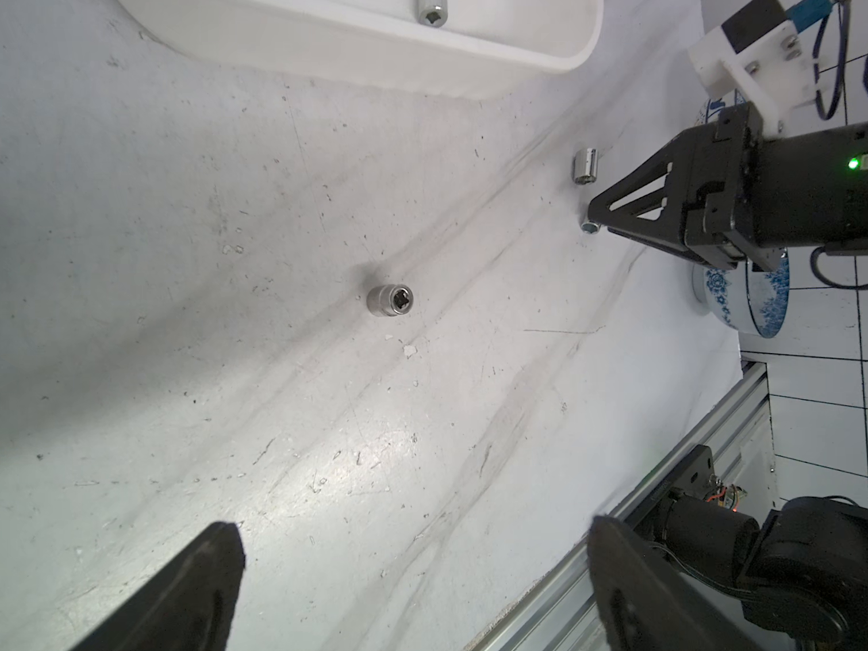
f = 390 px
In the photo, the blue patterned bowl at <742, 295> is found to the right of the gripper.
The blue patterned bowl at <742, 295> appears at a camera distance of 355 mm.
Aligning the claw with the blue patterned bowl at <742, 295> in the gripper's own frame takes 315 mm right and 58 mm down.
